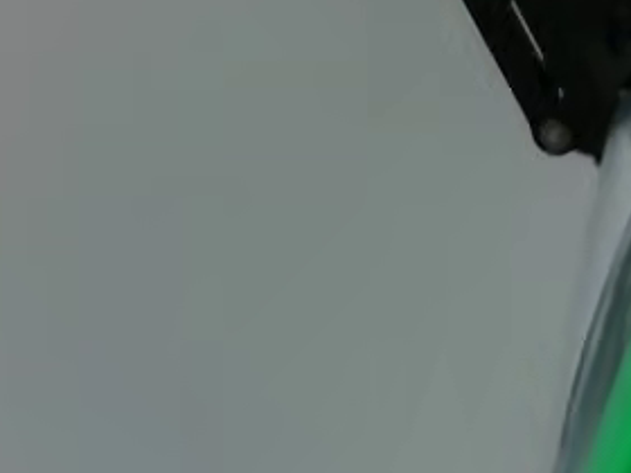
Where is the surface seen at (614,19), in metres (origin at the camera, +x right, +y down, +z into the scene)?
(0.032, -0.023, 0.154)

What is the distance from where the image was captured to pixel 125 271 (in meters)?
0.443

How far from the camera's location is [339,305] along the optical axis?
1.563 ft

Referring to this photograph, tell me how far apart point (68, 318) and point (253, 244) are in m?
0.075

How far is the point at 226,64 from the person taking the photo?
495 millimetres

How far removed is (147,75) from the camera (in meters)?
0.477

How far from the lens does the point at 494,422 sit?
487mm

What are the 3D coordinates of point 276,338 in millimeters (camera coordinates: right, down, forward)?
(-13, 34, 459)

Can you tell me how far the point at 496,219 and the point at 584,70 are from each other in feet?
1.200

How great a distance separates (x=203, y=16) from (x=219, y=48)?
13 millimetres

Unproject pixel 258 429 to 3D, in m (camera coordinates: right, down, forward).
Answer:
(-0.018, 0.063, 0.443)

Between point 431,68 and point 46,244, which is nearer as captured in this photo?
point 46,244

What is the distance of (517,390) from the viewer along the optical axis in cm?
49.7

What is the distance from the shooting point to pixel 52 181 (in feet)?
1.456

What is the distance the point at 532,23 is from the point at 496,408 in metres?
0.343

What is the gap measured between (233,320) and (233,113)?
0.259 ft

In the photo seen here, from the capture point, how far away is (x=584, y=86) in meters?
0.161

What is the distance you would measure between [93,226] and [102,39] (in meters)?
0.072

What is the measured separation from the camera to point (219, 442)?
0.435 meters
